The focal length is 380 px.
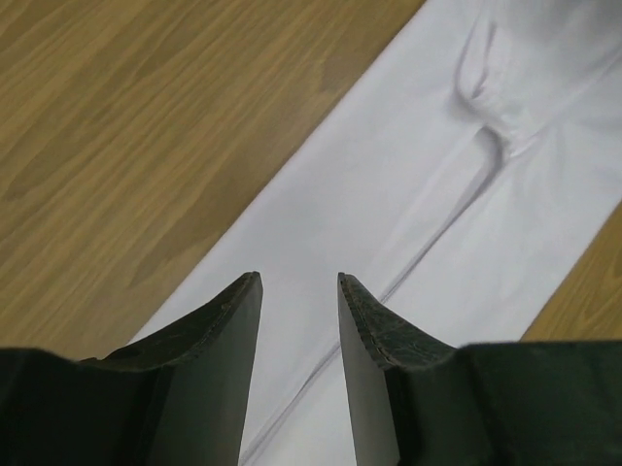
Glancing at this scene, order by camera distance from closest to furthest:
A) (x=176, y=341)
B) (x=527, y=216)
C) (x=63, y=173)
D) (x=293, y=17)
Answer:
(x=176, y=341) < (x=63, y=173) < (x=293, y=17) < (x=527, y=216)

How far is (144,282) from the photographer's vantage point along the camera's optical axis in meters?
0.250

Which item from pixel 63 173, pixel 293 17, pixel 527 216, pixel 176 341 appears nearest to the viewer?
pixel 176 341

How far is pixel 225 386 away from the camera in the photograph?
9.1 centimetres

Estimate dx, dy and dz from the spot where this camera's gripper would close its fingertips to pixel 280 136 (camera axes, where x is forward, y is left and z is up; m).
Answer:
(0.120, 0.018, 0.089)

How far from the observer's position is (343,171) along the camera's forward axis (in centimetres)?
27.4

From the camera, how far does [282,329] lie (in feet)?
0.863

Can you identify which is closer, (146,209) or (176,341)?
(176,341)

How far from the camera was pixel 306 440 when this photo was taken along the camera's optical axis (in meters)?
0.263

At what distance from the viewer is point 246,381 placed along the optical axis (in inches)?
4.72

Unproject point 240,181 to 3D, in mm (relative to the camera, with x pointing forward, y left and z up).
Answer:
(264, 51, 40)

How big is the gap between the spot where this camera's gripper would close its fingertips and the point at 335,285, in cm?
12.4

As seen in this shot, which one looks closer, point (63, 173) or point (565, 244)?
point (63, 173)

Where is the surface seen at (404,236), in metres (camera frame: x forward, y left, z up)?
(0.281, -0.067, 0.002)

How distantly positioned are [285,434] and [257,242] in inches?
5.28

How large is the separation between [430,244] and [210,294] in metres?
0.163

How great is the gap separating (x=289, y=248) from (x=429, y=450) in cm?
22.2

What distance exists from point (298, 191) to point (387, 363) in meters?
0.214

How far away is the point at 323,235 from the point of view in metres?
0.270

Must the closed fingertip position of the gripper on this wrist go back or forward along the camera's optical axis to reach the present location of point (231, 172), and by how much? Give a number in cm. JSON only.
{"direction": "forward", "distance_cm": 11.4}

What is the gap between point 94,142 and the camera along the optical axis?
24.8 centimetres

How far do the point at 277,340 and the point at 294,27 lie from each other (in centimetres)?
22.5

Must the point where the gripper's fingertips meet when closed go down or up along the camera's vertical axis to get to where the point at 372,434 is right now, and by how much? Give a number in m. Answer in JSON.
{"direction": "down", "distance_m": 0.019}

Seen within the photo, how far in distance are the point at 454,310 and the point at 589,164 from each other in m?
0.171

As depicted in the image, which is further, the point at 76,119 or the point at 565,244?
the point at 565,244

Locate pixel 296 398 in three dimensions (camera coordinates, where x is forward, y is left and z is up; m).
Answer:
(0.263, 0.012, -0.111)

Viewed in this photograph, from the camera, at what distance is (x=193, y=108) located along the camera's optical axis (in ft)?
0.854
